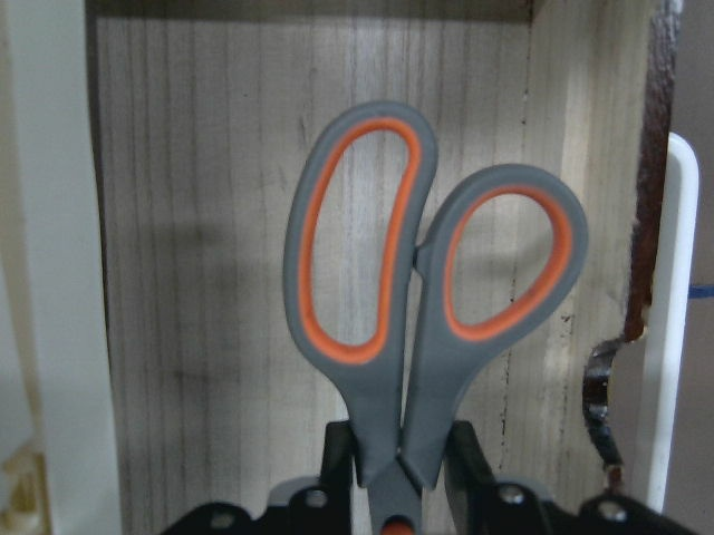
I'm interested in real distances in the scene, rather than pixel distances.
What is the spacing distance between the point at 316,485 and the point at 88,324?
64 mm

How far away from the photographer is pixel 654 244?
0.509 feet

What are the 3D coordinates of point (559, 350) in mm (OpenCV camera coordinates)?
(75, 31, 194)

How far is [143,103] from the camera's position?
20.7cm

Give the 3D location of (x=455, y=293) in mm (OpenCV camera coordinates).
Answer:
(42, 11, 226)

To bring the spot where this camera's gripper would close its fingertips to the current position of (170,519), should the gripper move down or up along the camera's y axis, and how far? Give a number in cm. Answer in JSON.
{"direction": "down", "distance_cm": 5.7}

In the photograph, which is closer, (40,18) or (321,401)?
(40,18)

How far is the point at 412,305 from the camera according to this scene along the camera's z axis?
8.14 inches

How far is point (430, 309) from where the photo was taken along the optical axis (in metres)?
0.137

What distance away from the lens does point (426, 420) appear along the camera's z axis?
0.143 meters

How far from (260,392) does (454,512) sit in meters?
0.109

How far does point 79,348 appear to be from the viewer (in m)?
0.115

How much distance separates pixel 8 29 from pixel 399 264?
98mm

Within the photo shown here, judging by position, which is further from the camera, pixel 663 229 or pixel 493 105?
pixel 493 105

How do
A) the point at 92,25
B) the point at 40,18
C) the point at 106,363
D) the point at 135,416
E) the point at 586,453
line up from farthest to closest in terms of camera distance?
the point at 135,416 > the point at 92,25 > the point at 586,453 > the point at 106,363 > the point at 40,18

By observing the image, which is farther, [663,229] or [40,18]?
[663,229]

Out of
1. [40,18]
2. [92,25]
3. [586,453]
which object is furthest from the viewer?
[92,25]

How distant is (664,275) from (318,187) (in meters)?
0.137

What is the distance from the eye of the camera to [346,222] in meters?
0.217

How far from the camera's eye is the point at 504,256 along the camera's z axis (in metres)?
0.223

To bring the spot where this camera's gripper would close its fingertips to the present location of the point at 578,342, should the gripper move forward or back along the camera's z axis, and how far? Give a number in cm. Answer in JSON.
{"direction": "forward", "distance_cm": 2.4}

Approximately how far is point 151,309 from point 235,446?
71 mm

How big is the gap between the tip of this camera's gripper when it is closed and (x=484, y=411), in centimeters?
8.8

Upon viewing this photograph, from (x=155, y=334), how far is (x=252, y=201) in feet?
0.232

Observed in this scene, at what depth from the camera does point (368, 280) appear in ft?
0.726

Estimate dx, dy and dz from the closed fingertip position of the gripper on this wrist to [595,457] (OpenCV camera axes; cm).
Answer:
(6.7, 0.6, 1.3)

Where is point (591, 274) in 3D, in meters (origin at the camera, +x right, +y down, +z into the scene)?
(0.079, 0.002, 0.176)
